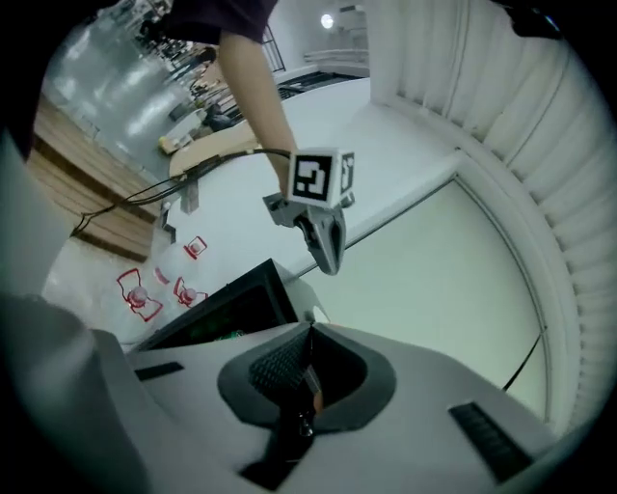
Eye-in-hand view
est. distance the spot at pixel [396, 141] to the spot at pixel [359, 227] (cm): 94.3
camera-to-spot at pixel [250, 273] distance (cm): 27.6
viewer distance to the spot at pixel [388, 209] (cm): 79.9
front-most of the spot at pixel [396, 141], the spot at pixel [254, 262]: spot at pixel [254, 262]
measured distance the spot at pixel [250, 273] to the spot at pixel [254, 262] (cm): 60.8
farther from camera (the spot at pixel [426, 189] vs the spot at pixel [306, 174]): spot at pixel [426, 189]
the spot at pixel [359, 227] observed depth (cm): 80.0
